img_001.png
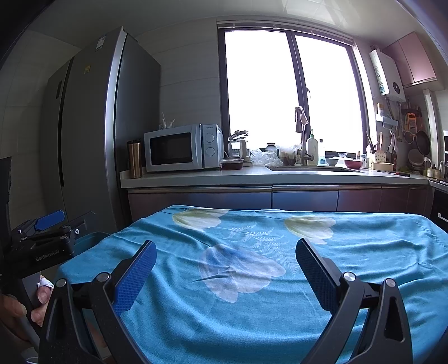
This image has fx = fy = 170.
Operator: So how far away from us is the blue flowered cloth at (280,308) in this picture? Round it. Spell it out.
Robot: seventeen centimetres
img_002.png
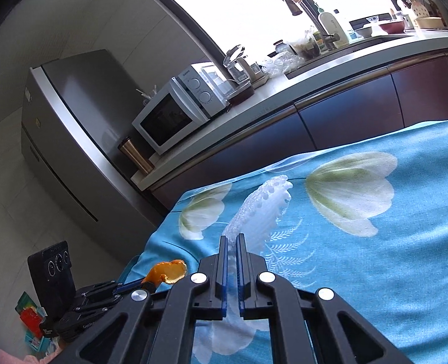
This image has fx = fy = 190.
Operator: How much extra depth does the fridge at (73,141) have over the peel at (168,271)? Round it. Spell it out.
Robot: forty-seven centimetres
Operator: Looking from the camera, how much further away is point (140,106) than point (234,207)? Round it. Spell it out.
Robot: seventy-three centimetres
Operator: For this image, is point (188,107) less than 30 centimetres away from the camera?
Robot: no
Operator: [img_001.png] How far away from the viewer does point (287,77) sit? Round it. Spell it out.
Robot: one hundred seventeen centimetres
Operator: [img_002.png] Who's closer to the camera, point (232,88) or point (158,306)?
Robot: point (158,306)
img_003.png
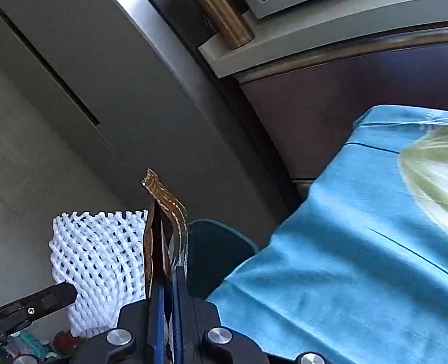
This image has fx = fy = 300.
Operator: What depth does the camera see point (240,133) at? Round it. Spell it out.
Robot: seventy-three centimetres
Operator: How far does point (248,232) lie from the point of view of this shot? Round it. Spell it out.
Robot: ninety-five centimetres
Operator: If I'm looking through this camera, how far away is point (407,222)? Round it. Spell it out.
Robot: twenty centimetres
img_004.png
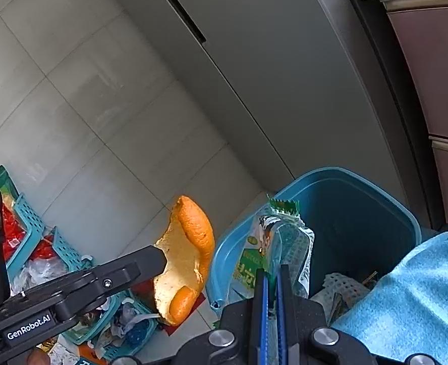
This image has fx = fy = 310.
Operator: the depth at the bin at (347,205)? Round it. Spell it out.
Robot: thirty-three centimetres
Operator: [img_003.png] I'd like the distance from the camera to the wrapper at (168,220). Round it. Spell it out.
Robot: thirteen centimetres
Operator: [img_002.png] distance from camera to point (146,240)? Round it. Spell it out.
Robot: ninety-eight centimetres
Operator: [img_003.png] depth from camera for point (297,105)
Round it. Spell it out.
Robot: sixty-one centimetres
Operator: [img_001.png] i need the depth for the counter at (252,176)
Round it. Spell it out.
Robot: seventy-two centimetres
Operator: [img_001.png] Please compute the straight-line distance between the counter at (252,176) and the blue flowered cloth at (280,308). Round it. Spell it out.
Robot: fifty-nine centimetres
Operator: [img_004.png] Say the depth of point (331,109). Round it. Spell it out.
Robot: sixty-five centimetres
